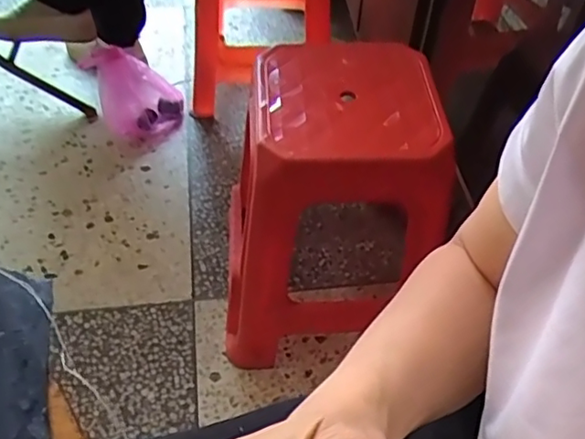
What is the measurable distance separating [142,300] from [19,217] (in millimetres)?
319

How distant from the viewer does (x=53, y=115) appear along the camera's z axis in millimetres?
1381

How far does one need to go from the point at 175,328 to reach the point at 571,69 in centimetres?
96.8

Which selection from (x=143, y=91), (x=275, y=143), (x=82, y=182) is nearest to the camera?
(x=275, y=143)

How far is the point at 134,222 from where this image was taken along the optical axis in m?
1.267

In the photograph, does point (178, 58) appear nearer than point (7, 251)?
No

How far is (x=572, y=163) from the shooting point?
248 millimetres

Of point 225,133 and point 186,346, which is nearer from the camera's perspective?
point 186,346

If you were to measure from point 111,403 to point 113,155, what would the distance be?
58.8cm

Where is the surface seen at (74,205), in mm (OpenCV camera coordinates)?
(-459, -30, 1270)

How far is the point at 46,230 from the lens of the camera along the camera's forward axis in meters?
1.216

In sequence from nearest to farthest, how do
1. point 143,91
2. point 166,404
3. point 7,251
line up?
point 166,404, point 7,251, point 143,91

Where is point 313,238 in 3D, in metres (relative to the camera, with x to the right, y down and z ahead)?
(0.046, 0.042, 1.348)

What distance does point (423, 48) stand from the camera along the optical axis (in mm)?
1244

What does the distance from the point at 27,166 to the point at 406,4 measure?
908mm

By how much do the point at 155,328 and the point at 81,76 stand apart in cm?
70.9

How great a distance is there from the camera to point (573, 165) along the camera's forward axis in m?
0.248

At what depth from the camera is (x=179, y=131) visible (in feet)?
4.946

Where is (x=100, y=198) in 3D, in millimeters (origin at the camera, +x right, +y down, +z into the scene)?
(-414, -44, 1298)

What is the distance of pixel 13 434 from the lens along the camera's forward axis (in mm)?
300

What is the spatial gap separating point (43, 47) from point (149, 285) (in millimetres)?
623

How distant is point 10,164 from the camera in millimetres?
1304
